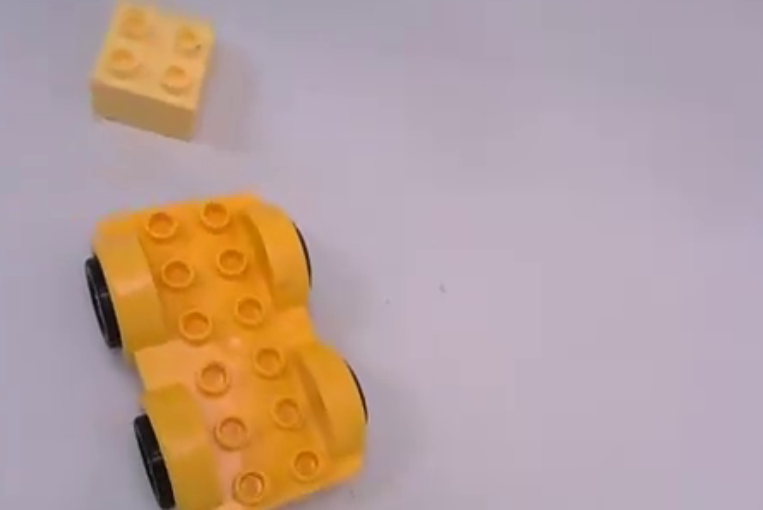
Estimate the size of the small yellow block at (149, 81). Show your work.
Physical span ≈ 4.0 cm
Edges: (137, 126), (169, 12)
Apparent span = √((169 - 137)² + (126 - 12)²) = 118 px
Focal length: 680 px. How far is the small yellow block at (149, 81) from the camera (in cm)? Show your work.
Depth = focal length × physical span / apparent span = 680 × 4.0 / 118 = 23.1 cm
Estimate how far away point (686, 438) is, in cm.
27.5
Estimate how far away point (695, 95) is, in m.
0.358
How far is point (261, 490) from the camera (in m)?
0.184
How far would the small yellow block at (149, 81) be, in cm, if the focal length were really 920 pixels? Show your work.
Depth = focal length × physical span / apparent span = 920 × 4.0 / 118 = 31.2 cm
